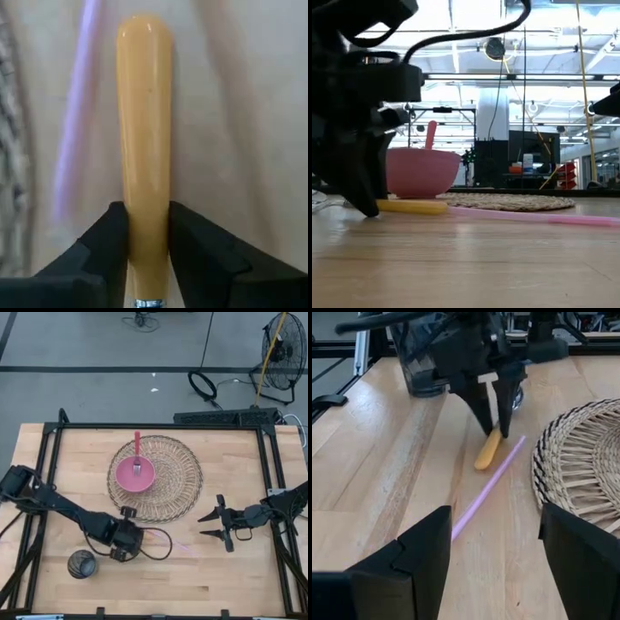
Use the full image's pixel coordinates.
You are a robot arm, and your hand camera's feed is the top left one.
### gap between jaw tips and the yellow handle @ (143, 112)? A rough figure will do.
0.04 metres.

